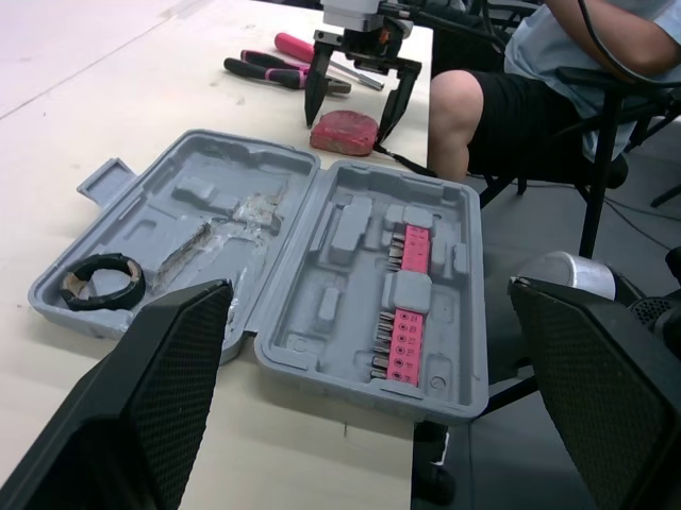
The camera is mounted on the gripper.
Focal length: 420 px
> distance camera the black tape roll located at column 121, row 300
It's 229 millimetres away.
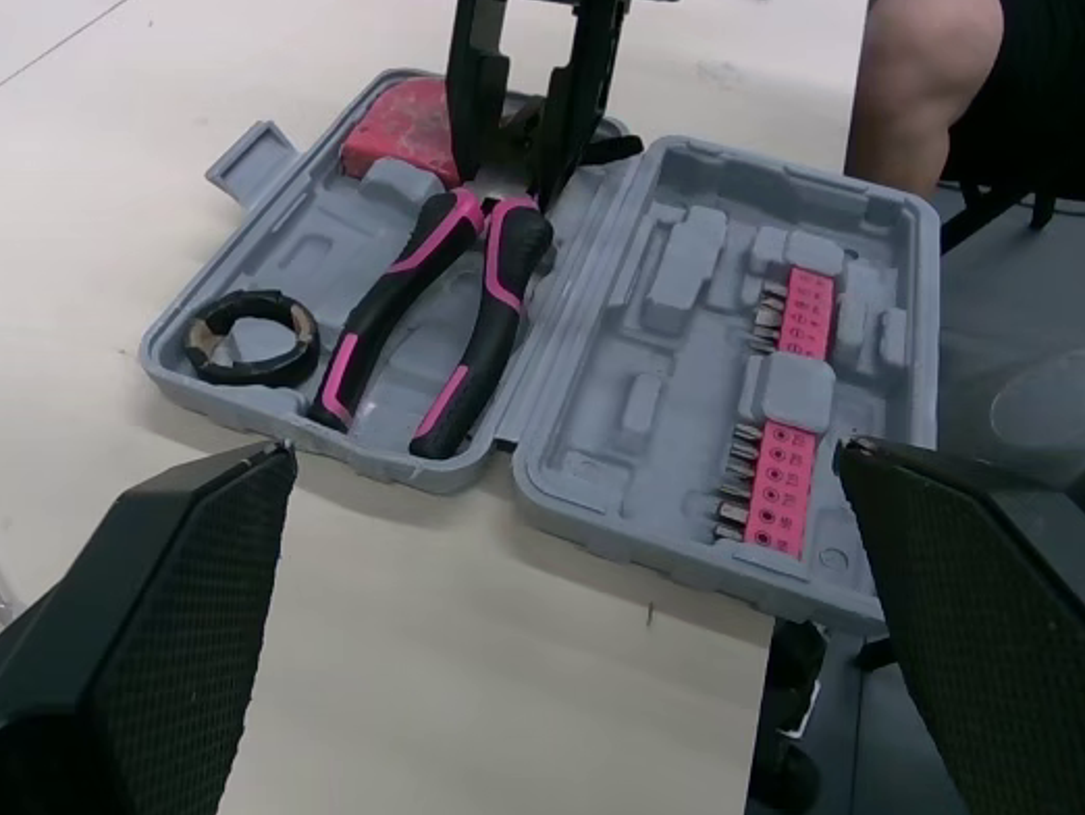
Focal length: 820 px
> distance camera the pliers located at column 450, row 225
It's 284 millimetres away.
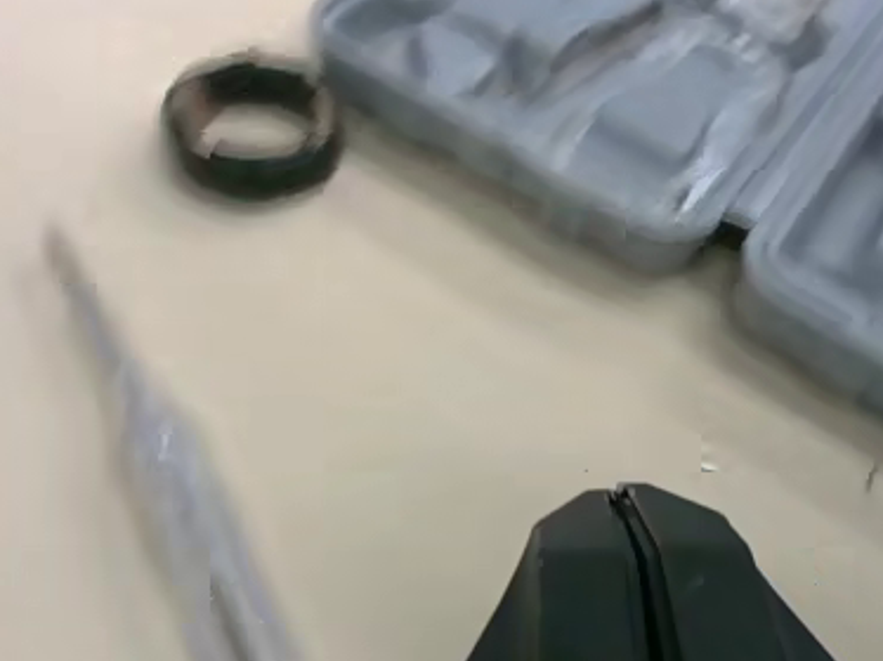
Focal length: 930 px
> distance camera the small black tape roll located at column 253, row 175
It's 218 millimetres away.
